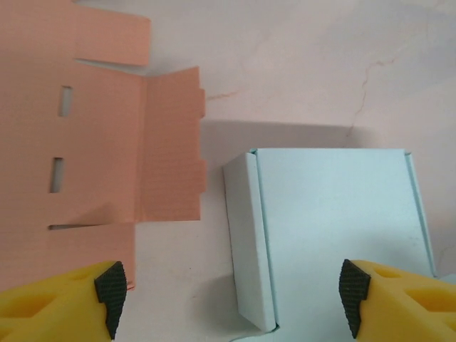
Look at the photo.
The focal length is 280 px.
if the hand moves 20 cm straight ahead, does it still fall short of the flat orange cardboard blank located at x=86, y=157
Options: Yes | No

No

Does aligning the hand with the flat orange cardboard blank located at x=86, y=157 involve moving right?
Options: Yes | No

No

